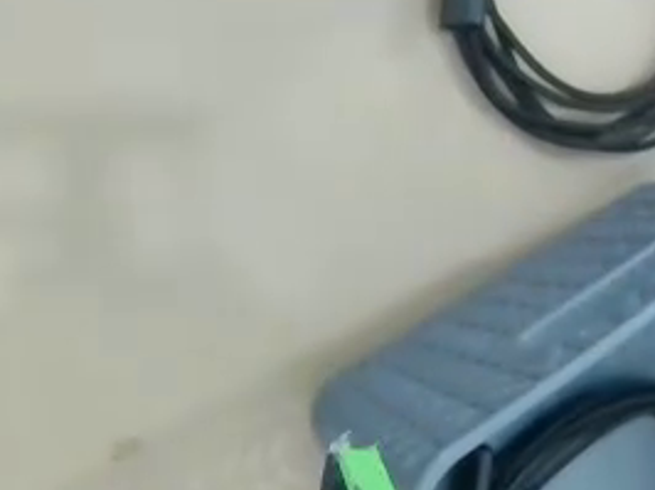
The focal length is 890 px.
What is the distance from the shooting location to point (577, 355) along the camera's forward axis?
0.811 ft

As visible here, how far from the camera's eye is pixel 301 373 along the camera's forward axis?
0.35 meters

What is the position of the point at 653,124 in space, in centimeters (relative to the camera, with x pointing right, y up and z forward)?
(14.9, 5.3, 38.7)

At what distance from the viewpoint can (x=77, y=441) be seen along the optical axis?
0.33 m

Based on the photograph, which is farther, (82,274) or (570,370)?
(82,274)

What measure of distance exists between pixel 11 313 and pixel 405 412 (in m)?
0.15

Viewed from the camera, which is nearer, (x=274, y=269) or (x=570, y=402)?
(x=274, y=269)

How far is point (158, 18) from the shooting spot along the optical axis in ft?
1.07

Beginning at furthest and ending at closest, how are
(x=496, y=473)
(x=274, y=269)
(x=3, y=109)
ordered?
(x=496, y=473), (x=274, y=269), (x=3, y=109)

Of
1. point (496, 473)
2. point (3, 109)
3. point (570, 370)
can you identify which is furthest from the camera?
point (496, 473)

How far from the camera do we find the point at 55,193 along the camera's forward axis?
31.8 centimetres

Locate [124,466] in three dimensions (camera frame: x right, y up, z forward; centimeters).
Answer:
(-7.6, -8.6, 33.1)

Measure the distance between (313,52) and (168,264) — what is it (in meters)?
0.10

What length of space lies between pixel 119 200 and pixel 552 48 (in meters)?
0.20

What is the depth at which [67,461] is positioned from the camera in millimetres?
325

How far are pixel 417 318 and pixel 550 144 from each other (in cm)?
9.3

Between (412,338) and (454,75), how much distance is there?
0.356 ft

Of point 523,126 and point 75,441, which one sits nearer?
point 75,441

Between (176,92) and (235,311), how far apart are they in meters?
0.09

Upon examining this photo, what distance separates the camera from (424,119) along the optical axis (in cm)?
36.1

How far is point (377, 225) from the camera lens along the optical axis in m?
0.36

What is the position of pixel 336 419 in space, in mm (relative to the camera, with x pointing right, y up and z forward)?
(4, -64, 325)

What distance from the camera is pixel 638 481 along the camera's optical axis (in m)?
0.40
